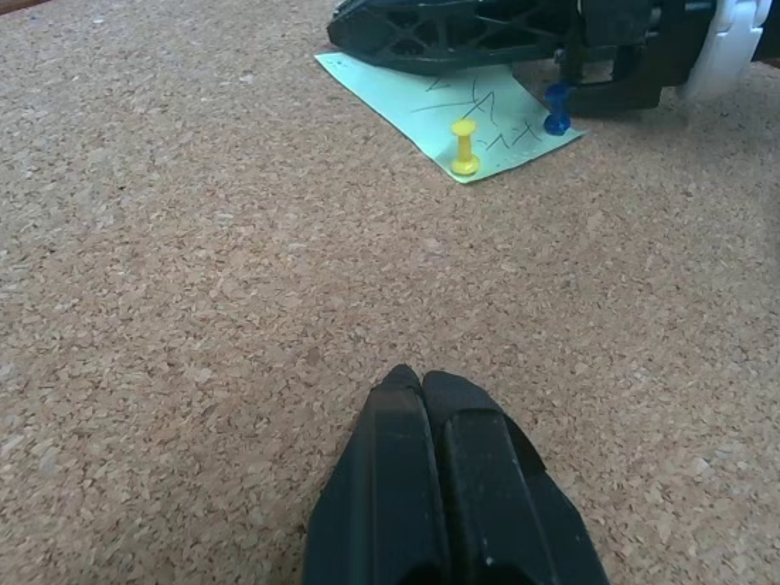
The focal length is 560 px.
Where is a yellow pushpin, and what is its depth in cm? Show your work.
Pixel: (466, 163)
Endpoints: (465, 119), (465, 174)
Span in pixels = 174 - 119 = 55 px
Real span ≈ 1.4 cm
Distance from the camera = focal length * real span / span in pixels = 560 * 1.4 / 55 = 14.3 cm
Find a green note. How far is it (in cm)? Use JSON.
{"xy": [422, 105], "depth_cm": 16.8}
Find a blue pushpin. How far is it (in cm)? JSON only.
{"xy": [557, 121], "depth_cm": 16.6}
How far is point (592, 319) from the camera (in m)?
0.12
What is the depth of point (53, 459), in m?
0.09
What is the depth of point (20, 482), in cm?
9.0
